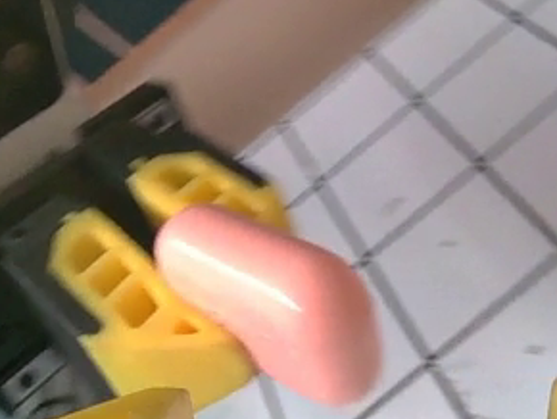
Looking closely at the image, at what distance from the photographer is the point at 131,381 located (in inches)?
7.43

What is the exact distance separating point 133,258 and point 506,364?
26.9cm

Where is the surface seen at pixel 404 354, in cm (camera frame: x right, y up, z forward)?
(7.5, -8.5, 45.2)

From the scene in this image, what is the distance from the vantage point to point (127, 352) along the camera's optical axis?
18.3 centimetres

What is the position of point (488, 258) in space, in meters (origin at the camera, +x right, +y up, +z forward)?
(0.127, -0.029, 0.452)

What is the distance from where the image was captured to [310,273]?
0.16m

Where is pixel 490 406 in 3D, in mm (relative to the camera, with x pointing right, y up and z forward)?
(111, -103, 398)

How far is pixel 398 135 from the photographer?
571 mm

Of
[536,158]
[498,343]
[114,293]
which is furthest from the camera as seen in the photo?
[536,158]

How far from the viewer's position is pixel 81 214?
211 millimetres

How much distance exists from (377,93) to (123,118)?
1.297 feet

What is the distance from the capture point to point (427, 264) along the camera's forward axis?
0.48 meters

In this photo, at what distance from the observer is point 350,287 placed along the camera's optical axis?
0.16 meters

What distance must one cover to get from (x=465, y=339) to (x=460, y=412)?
0.04 metres

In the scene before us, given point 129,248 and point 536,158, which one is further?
point 536,158

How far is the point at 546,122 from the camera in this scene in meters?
0.48

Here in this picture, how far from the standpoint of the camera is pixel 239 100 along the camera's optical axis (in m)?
0.74

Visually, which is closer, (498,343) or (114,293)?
(114,293)

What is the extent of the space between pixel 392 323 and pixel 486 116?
0.536ft

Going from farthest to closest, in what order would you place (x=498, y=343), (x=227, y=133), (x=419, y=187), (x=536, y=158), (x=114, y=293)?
(x=227, y=133) > (x=419, y=187) > (x=536, y=158) > (x=498, y=343) > (x=114, y=293)

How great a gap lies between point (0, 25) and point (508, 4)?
0.48m

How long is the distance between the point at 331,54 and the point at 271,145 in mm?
134

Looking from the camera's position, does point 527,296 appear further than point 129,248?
Yes
